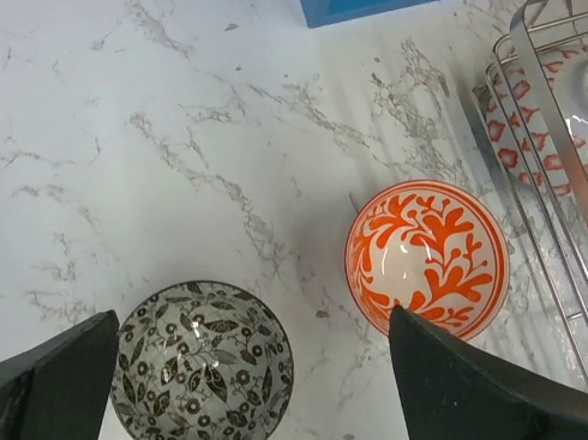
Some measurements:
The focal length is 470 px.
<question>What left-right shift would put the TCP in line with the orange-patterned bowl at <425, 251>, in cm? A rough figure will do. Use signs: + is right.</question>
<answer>13</answer>
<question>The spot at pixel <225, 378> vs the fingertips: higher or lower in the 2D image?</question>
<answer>lower</answer>
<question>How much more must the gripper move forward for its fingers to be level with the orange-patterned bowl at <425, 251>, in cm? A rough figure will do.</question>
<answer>16</answer>
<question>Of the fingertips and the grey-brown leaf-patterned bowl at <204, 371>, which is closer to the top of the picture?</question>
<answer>the fingertips</answer>
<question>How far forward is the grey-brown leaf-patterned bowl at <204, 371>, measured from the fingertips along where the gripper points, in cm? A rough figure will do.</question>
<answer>8</answer>
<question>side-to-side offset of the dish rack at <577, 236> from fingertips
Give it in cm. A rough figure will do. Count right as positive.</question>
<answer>27</answer>
